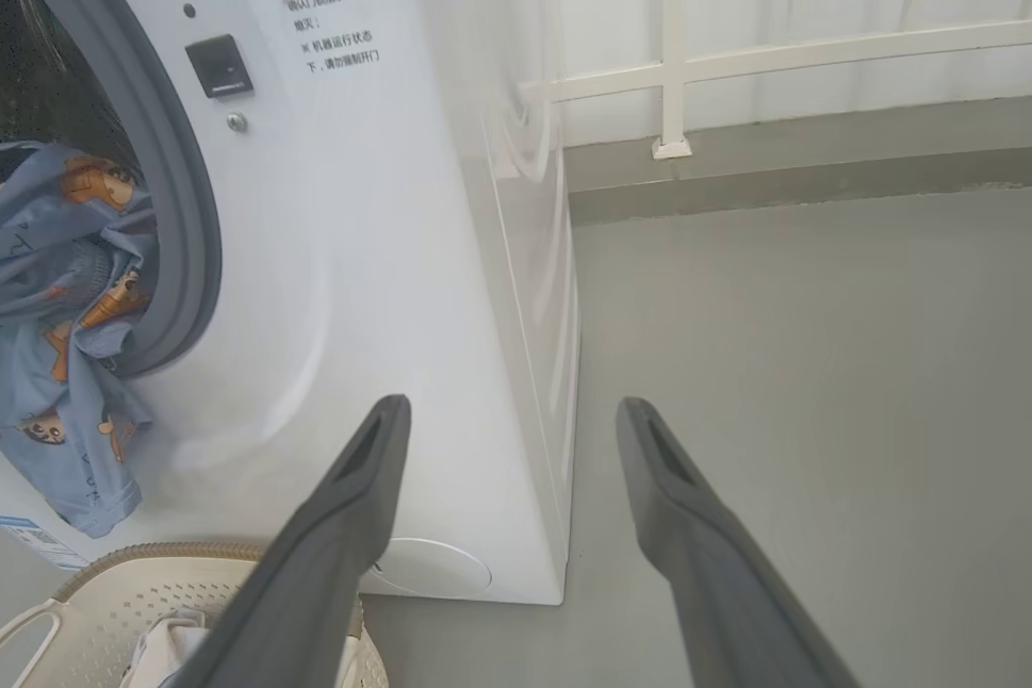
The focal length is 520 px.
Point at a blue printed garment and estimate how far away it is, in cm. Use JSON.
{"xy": [35, 305], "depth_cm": 31.6}
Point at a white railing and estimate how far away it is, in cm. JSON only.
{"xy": [668, 49], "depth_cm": 93.4}
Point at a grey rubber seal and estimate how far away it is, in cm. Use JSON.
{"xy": [189, 219], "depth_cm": 26.6}
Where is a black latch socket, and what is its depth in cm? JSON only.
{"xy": [219, 66], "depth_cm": 21.5}
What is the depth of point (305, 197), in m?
0.247
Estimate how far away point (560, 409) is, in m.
0.491
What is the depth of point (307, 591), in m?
0.067
